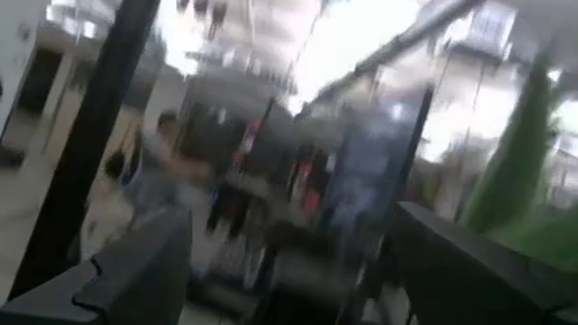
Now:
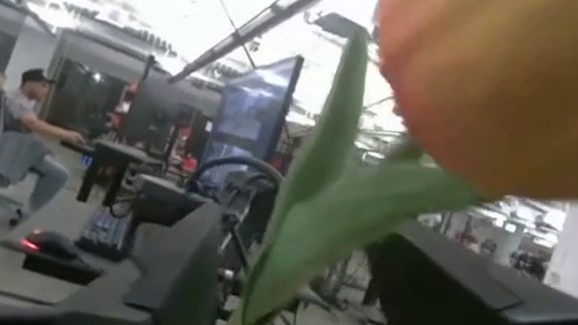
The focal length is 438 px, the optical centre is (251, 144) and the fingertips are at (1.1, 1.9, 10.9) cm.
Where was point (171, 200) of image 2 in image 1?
[301, 235]
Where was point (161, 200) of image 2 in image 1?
[297, 234]
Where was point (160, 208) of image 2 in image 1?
[296, 242]
